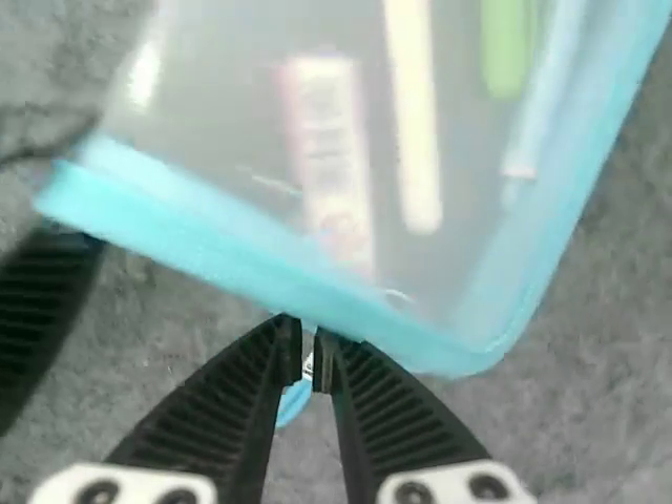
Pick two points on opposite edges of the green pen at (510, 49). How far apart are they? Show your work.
True span ≈ 1.9 cm
Edge pixels: (481, 49), (532, 49)
Apparent span = 532 - 481 = 51 px
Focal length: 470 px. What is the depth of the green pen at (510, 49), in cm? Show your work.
Depth = focal length × true span / apparent span = 470 × 1.9 / 51 = 17.5 cm
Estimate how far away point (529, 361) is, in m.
0.229
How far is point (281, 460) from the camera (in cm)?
24.6
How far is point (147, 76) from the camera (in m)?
0.179
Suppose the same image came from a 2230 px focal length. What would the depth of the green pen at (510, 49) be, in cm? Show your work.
Depth = focal length × true span / apparent span = 2230 × 1.9 / 51 = 83.1 cm
